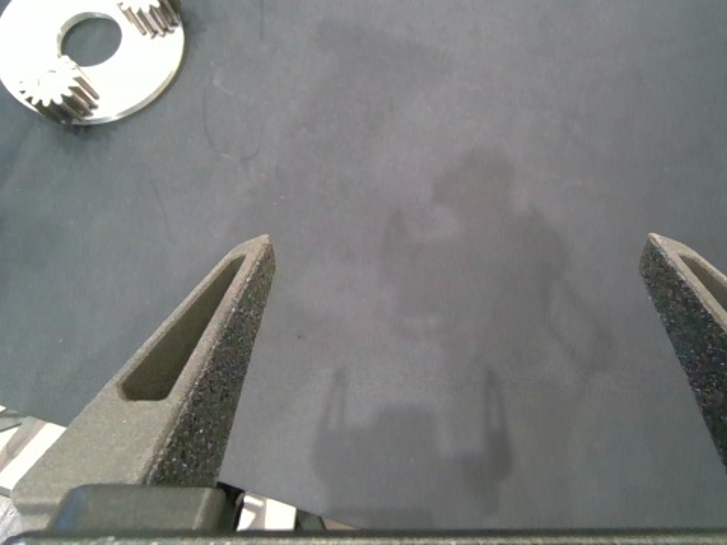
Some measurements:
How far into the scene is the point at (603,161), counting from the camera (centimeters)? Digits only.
36.4

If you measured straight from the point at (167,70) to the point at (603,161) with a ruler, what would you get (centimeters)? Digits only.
34.5

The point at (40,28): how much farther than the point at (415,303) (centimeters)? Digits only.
6.1

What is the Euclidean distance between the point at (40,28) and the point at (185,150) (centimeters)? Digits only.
15.5

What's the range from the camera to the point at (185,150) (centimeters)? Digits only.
38.7

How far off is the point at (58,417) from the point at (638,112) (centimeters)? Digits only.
47.8

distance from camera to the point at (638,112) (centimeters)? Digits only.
37.1

